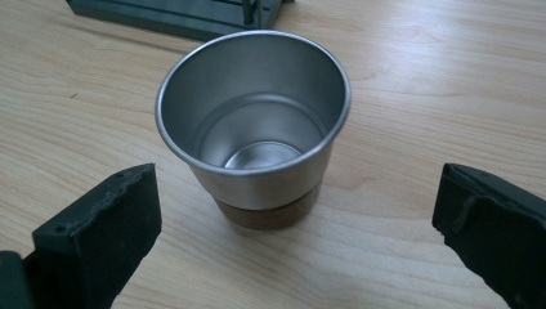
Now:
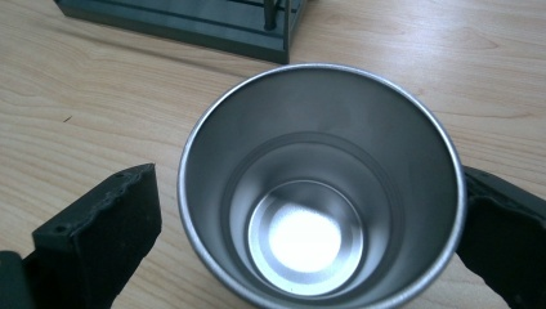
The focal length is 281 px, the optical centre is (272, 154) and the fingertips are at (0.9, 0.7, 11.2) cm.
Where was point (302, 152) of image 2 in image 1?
[263, 113]
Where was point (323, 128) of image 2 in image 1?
[276, 88]
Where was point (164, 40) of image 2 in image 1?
[159, 34]
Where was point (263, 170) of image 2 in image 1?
[233, 128]
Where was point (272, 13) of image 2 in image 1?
[250, 11]
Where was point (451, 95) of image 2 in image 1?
[398, 79]
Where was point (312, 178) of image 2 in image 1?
[273, 139]
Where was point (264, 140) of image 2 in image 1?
[231, 97]
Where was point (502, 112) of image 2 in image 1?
[438, 92]
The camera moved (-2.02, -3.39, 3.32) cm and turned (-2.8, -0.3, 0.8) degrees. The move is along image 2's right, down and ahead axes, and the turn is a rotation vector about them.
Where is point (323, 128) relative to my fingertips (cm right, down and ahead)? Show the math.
Match in image 1: (276, 88)
Lens distortion: small
Corrected for the turn = (276, 88) rotated by (2.8, 0.3, -0.8) degrees = (277, 73)
Disparity in y = 73 - 128 = -55 px
Pixels from centre = 73 - 154 = -81 px
Depth = (focal length × move down - pixels from centre × move ahead) / disparity = (281 × (-3.39) - (-81) × 3.32) / (-55) = (-952.59 - (-268.92)) / (-55) = -683.67 / (-55) = 12.4 cm
Right of the camera = (x - centre x) × depth / focal length = (323 - 272) × 12.4 / 281 = 2.3 cm
Down from the camera = (y - centre y) × depth / focal length = (128 - 154) × 12.4 / 281 = -1.1 cm
From the fingertips = (right, down, depth) - fingertips = (2.3, -1.1, 12.4) - (0.9, 0.7, 11.2) = (1.4, -1.8, 1.2) cm
Would the fingertips close on that exact spot? no
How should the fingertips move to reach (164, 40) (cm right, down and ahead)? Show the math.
Match in image 1: (159, 34)
Lens distortion: small
Corrected for the turn = (159, 34) rotated by (2.8, 0.3, -0.8) degrees = (156, 19)
Disparity in y = 19 - 40 = -21 px
Pixels from centre = 19 - 154 = -135 px
Depth = (focal length × move down - pixels from centre × move ahead) / disparity = (281 × (-3.39) - (-135) × 3.32) / (-21) = (-952.59 - (-448.2)) / (-21) = -504.39 / (-21) = 24.0 cm
Right of the camera = (x - centre x) × depth / focal length = (164 - 272) × 24.0 / 281 = -9.2 cm
Down from the camera = (y - centre y) × depth / focal length = (40 - 154) × 24.0 / 281 = -9.7 cm
From the fingertips = (right, down, depth) - fingertips = (-9.2, -9.7, 24.0) - (0.9, 0.7, 11.2) = (-10.1, -10.4, 12.8) cm
Would the fingertips close on that exact spot? no
